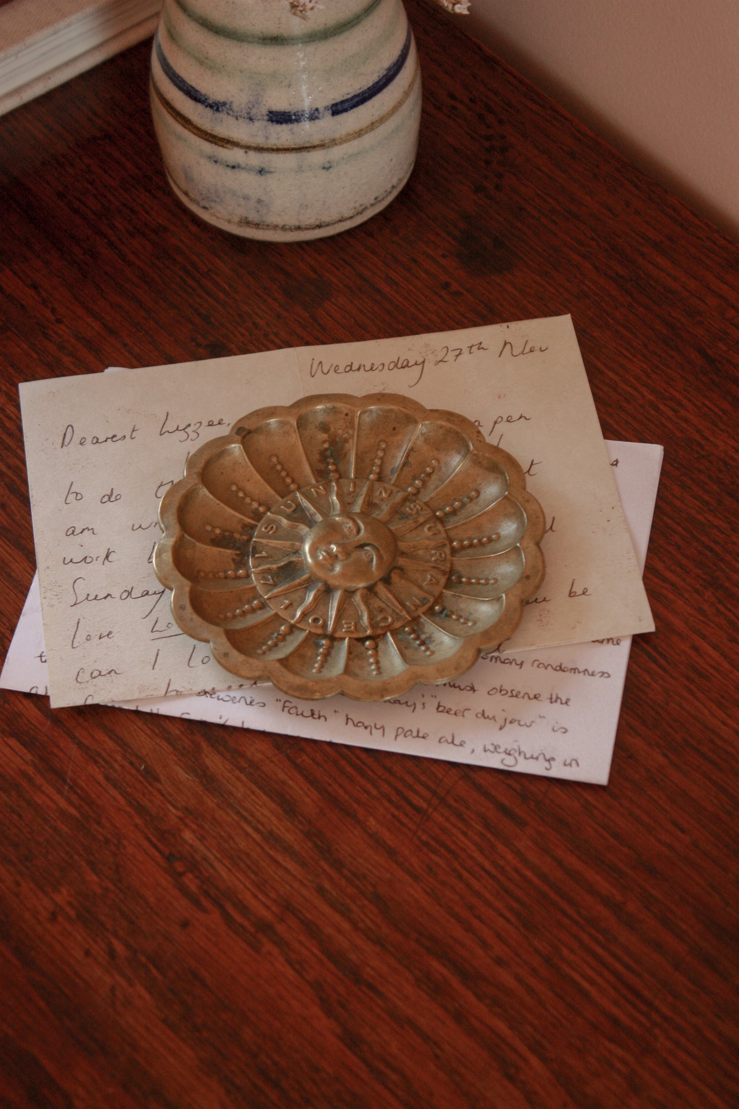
Is it the case that the sun face relief near (350,558) lies farther from the camera than point (506,47)? Write 1 for yes and 0 for no.
0

Camera distance of the handwritten letter near (203,400)?
16.2 in

Distance, the sun face relief near (350,558) to the handwritten letter near (203,400)?
2.8 in

I need to know if the brass dish near (350,546) is closer than 30 in to the camera. Write 1 for yes and 0 for no.
1

distance from camera to point (9,619)?
15.2 in

I want to know how far point (284,777) is from the camera.
14.4 in

